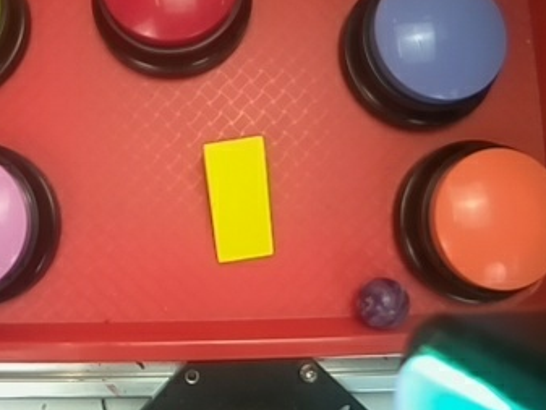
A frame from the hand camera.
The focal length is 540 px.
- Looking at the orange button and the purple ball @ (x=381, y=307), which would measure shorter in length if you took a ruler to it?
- The purple ball.
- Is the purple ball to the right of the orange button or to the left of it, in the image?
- Left.
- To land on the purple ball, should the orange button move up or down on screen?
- Down.
